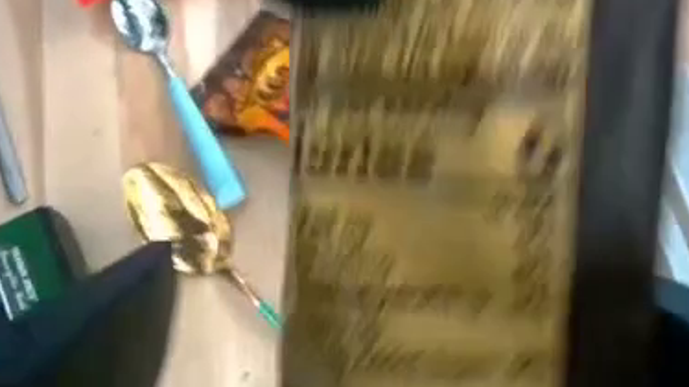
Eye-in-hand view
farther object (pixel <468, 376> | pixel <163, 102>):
Pixel <163, 102>.
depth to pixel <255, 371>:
29 cm.
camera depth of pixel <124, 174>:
32 cm.
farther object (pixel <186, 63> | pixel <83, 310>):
Pixel <186, 63>.
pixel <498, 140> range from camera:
6 cm.
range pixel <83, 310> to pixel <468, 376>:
5 cm.
